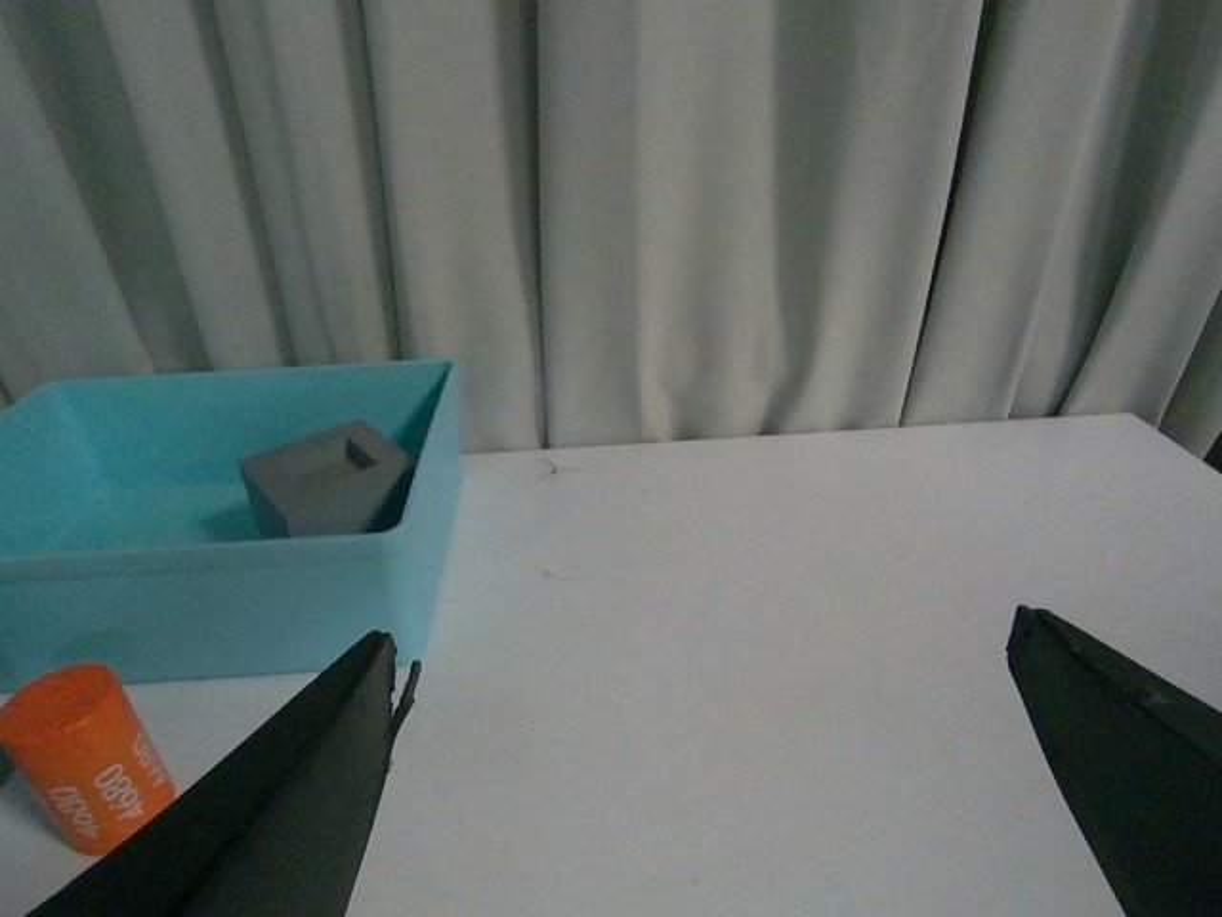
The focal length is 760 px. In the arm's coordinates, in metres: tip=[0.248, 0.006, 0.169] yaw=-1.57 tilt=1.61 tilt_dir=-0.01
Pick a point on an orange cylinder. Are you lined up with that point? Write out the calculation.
Orange cylinder: pixel (83, 755)
Going straight down, the gripper lands: below the picture
Gap right in the picture ≈ -0.239 m
Gap up in the picture ≈ 0.149 m
Picture right, in the arm's axes = (cos(yaw), sin(yaw)) = (cos(-1.57), sin(-1.57)) = (0.001, -1.000)
Picture up, in the arm's axes = (-sin(yaw), cos(yaw)) = (1.000, 0.001)
Move = gap right × picture right + gap up × picture up = -0.239 × (0.001, -1.000) + 0.149 × (1.000, 0.001) = (0.149, 0.239) m
New position = tip + move = (0.248, 0.006) + (0.149, 0.239) = (0.397, 0.245) m
Length of the move = √(0.149² + 0.239²) = 0.282 m
Lined up (within 0.02 m)? 0.282 ≥ 0.02, so no
